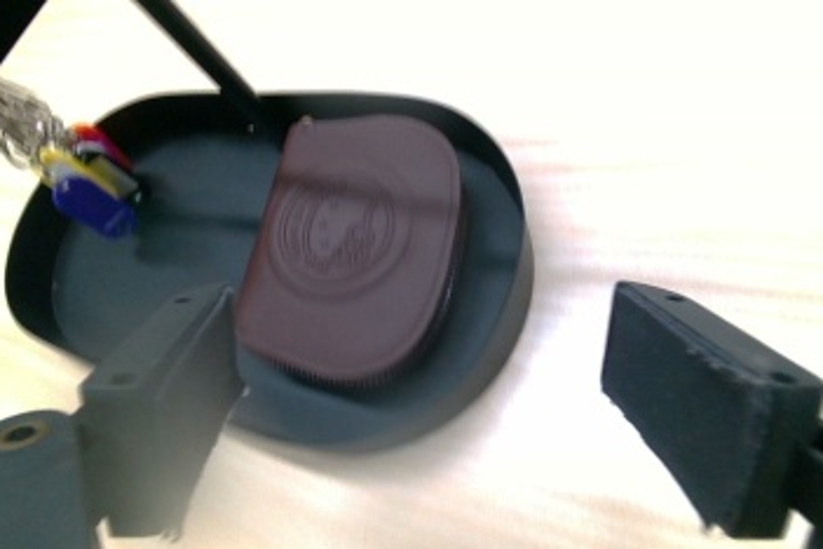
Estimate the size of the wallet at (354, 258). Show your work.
Physical span ≈ 10.6 cm
Endpoints: (318, 378), (397, 117)
Span in pixels = √((397 - 318)² + (378 - 117)²) = 273 px
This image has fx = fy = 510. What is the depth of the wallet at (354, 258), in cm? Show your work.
Distance = focal length × physical span / span in pixels = 510 × 10.6 / 273 = 19.8 cm
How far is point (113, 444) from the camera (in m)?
0.07
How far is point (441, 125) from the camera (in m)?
0.22
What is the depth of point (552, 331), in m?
0.19
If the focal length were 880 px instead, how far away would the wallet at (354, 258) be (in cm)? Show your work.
Distance = focal length × physical span / span in pixels = 880 × 10.6 / 273 = 34.2 cm
